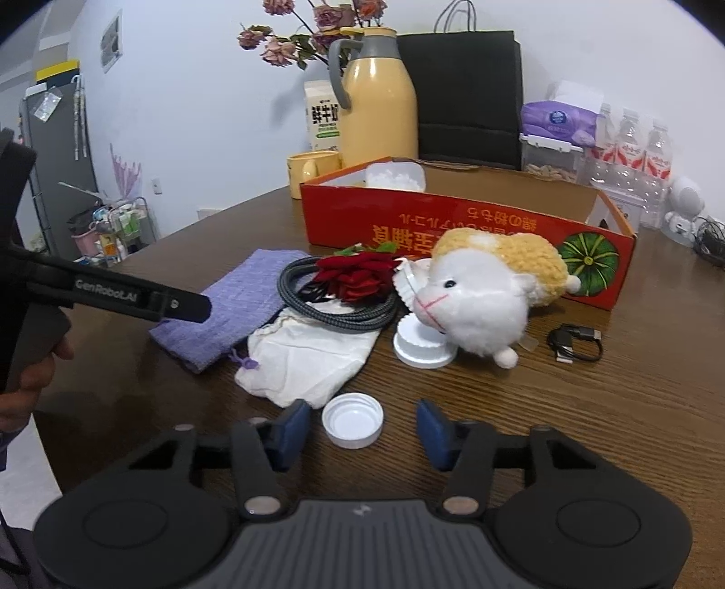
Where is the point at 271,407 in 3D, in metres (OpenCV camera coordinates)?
(-0.051, 0.045, 0.178)

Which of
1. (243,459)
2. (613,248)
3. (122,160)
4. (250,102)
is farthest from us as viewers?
(122,160)

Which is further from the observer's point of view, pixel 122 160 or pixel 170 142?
pixel 122 160

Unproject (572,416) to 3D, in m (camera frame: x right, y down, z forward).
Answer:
(0.117, 0.050, 0.158)

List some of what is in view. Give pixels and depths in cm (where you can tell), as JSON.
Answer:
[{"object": "plush hamster", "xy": [480, 295], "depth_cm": 15.8}, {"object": "wooden table", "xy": [589, 408], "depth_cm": 16.0}, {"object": "coiled grey cable", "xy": [335, 311]}, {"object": "small white bottle cap", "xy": [352, 426], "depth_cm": 15.7}, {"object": "wider white lid", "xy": [422, 347], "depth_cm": 19.3}, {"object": "short black USB cable", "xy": [576, 345]}]

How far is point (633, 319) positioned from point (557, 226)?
0.367 ft

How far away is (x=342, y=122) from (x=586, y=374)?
517mm

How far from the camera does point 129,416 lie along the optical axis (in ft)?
0.571

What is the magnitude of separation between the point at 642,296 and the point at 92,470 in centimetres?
47.4

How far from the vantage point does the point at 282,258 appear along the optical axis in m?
0.285

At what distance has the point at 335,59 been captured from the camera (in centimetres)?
39.2

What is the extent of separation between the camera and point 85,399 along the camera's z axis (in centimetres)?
18.6

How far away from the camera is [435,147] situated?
0.570 meters

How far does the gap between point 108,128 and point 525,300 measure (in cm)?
242.6

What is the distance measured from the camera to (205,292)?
10.90 inches

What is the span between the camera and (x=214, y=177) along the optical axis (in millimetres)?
1102

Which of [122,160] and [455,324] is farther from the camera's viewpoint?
[122,160]

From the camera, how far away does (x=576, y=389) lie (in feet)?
0.567
